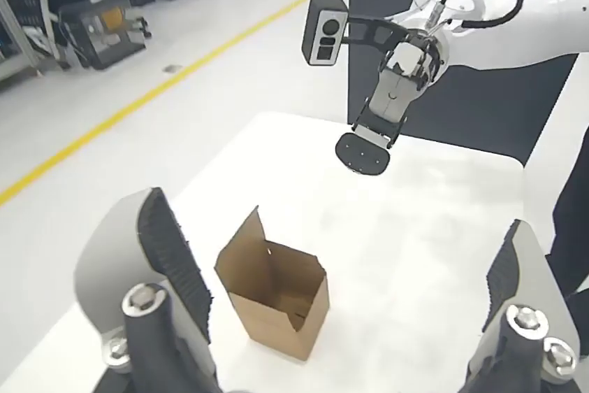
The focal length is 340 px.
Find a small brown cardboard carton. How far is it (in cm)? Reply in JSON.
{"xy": [277, 286], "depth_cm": 45.8}
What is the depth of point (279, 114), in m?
0.79
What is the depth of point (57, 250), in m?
1.34
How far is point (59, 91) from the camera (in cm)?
230.7
